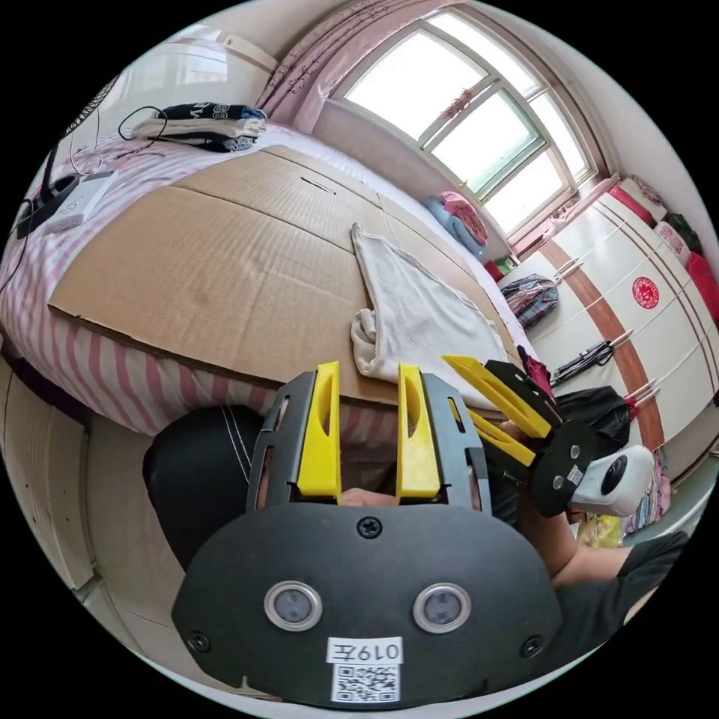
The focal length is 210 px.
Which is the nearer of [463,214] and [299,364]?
[299,364]

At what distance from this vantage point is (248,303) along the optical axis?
0.832ft

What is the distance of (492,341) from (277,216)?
84.4cm

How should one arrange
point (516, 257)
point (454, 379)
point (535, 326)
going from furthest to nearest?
point (516, 257), point (535, 326), point (454, 379)

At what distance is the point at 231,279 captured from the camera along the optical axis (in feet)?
0.827

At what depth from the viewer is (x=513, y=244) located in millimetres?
3101

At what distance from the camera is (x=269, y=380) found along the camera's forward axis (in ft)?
0.755

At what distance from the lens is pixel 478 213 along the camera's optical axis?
257.1 centimetres

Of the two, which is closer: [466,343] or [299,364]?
[299,364]

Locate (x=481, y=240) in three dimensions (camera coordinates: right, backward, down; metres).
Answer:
(1.570, -2.277, -1.667)

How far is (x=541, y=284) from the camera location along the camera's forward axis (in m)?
2.314

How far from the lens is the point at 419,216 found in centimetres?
161.2

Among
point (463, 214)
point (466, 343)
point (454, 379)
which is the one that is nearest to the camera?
point (454, 379)

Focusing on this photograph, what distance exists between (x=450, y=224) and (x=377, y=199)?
5.431ft

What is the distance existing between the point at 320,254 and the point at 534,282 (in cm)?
349.1

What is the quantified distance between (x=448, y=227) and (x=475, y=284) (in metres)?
1.429

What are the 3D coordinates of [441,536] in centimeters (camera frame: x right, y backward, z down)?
(2.1, -4.4, 4.6)

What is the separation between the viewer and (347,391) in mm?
286

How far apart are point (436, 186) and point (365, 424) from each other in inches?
131.79

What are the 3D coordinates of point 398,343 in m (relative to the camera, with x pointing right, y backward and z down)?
(0.061, -0.370, -0.039)

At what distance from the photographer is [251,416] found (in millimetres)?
252

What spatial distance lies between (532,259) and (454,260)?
2.906 metres
